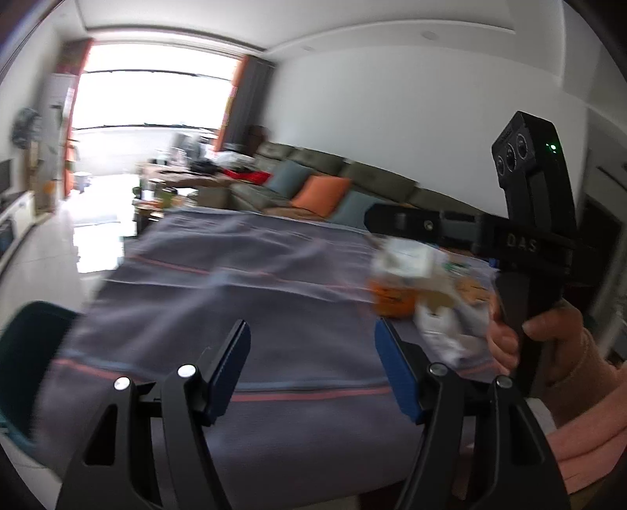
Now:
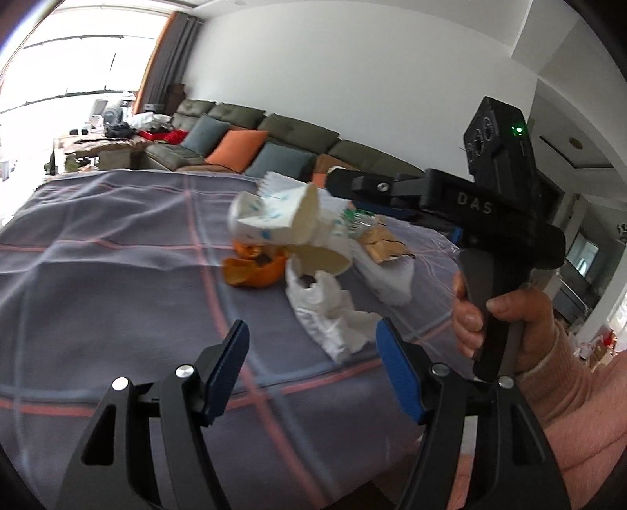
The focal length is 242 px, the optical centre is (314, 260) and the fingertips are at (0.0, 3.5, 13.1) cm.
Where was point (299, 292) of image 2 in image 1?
[430, 320]
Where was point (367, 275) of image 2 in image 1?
[463, 313]
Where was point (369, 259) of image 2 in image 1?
[463, 301]
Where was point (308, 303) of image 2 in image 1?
[437, 327]
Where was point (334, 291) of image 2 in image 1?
[454, 321]
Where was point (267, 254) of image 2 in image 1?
[399, 294]
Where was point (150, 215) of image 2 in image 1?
[301, 259]
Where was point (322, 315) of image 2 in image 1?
[448, 335]
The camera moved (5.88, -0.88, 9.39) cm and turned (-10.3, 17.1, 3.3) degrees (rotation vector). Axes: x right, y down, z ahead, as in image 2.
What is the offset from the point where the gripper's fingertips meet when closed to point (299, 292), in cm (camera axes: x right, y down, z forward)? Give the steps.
In image 1: (430, 320)
Lens distortion: too large to triangulate
Depth: about 16.9 cm
Right of the camera = (x - centre x) * depth / focal length = (299 - 314) * 16.9 / 242 = -1.0 cm
Down from the camera = (y - centre y) * depth / focal length = (292 - 260) * 16.9 / 242 = 2.2 cm
Offset = (right, down, depth) - fingertips = (-1.0, 2.2, 16.9) - (0.0, 3.5, 13.1) = (-1.0, -1.3, 3.8) cm
Would the fingertips close on that exact spot? no
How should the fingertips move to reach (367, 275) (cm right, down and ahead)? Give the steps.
In image 1: (463, 313)
Lens distortion: too large to triangulate
Depth: about 26.0 cm
Right of the camera = (x - centre x) * depth / focal length = (367 - 314) * 26.0 / 242 = 5.7 cm
Down from the camera = (y - centre y) * depth / focal length = (275 - 260) * 26.0 / 242 = 1.6 cm
Offset = (right, down, depth) - fingertips = (5.7, 1.6, 26.0) - (0.0, 3.5, 13.1) = (5.7, -1.9, 12.9) cm
Would the fingertips close on that exact spot? no
